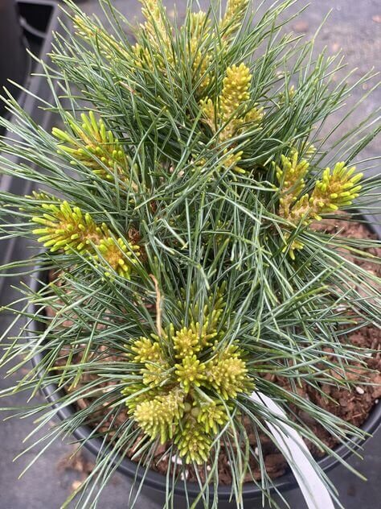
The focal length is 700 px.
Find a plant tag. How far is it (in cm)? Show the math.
Position in the image: (297, 457)
Endpoints: (260, 392), (325, 508)
Span in the image = √((325 - 260)² + (508 - 392)²) = 133 px
Real span ≈ 7.2 cm
Distance from the camera = focal length · real span / span in the image = 700 · 7.2 / 133 = 37.9 cm
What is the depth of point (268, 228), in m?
0.407
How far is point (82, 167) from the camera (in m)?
0.373
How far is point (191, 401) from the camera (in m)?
0.369
